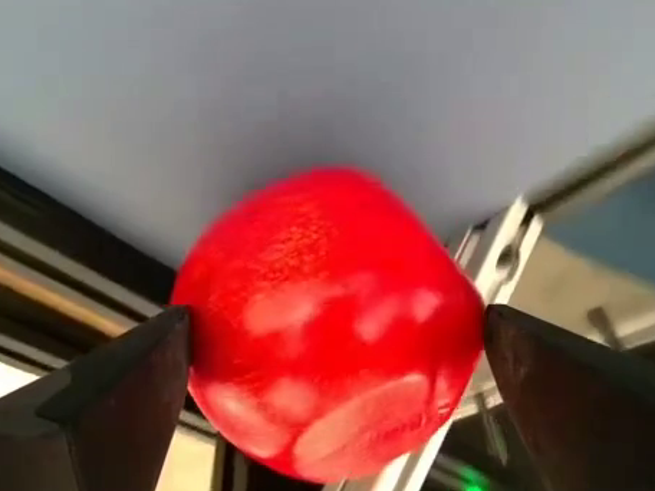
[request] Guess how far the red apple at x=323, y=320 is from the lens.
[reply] ~9 cm
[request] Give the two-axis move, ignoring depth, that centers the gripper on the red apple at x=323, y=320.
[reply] Left by 0 cm, up by 1 cm
